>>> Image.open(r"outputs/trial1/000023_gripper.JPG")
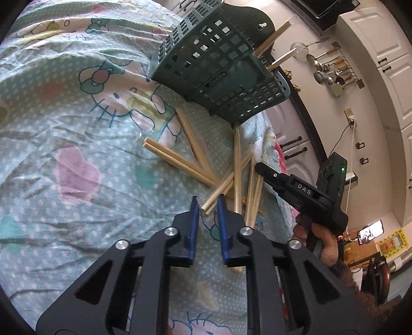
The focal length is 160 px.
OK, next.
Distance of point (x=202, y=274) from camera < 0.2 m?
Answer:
yes
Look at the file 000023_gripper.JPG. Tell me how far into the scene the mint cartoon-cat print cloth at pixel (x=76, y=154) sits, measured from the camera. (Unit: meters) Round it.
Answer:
approximately 0.07 m
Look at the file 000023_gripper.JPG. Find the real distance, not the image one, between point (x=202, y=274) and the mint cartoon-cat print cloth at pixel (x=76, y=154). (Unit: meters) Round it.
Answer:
approximately 0.13 m
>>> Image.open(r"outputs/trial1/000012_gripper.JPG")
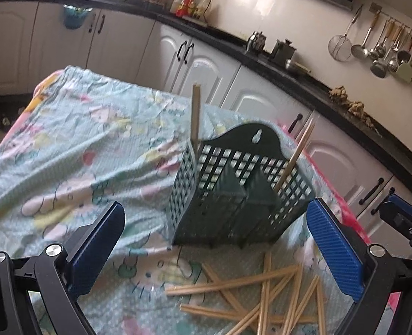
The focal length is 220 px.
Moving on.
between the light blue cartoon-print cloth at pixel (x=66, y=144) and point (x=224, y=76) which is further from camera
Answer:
point (x=224, y=76)
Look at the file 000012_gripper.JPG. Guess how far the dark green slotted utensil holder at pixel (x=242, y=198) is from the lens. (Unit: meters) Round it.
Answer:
approximately 0.24 m
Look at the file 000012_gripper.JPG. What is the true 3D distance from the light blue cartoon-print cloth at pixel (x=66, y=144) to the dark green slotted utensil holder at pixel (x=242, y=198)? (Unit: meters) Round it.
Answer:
approximately 0.29 m
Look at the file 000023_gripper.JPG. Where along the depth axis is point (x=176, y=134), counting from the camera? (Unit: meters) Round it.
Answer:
approximately 0.15 m
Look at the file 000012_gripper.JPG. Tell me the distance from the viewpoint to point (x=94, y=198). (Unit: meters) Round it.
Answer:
approximately 0.28 m
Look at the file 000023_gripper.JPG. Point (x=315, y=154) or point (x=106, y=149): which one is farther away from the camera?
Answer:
point (x=315, y=154)
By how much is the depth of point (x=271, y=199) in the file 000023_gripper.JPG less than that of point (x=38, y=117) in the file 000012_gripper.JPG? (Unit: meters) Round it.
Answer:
0.06 m
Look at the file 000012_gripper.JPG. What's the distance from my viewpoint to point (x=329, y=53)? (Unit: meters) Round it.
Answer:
approximately 1.07 m
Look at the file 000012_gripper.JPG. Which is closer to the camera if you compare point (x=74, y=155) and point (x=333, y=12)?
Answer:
point (x=74, y=155)
